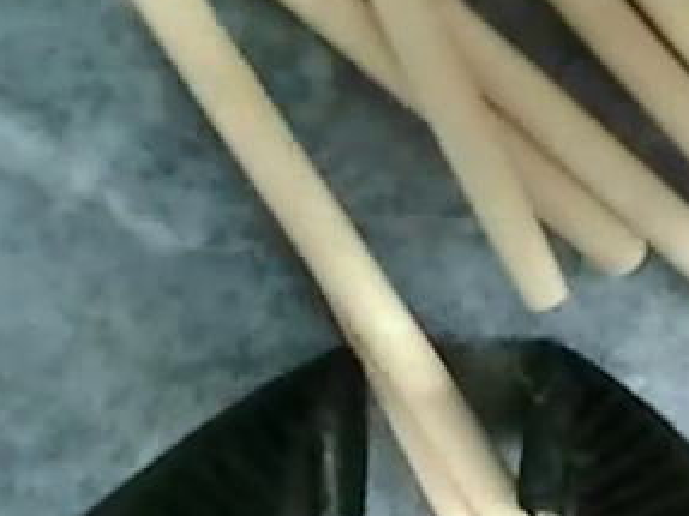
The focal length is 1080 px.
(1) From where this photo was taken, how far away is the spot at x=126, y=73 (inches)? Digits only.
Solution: 4
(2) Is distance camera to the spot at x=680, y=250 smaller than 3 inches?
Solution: No
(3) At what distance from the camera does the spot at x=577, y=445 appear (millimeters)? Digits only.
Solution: 106
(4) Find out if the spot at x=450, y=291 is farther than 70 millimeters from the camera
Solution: Yes
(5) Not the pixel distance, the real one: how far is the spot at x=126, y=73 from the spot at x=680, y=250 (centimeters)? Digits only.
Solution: 6
